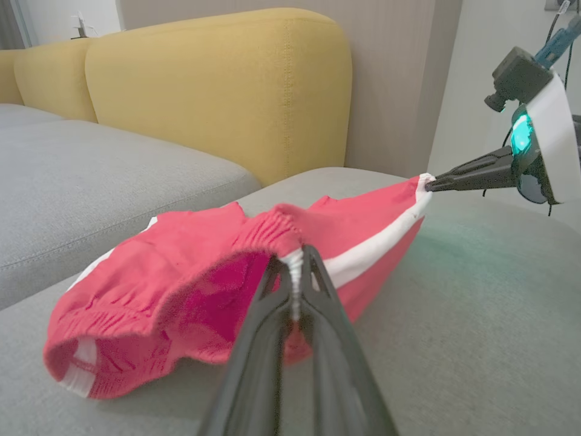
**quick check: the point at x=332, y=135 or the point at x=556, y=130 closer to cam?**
Closer: the point at x=556, y=130

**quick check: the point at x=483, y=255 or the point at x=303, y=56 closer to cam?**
Closer: the point at x=483, y=255

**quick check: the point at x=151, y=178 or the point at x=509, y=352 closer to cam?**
Closer: the point at x=509, y=352

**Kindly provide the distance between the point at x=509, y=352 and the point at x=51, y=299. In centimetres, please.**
41.7 cm or so.

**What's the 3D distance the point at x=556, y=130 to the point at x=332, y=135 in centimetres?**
It's about 64.3 cm.

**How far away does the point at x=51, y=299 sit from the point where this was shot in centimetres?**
I'd estimate 28.4 cm.

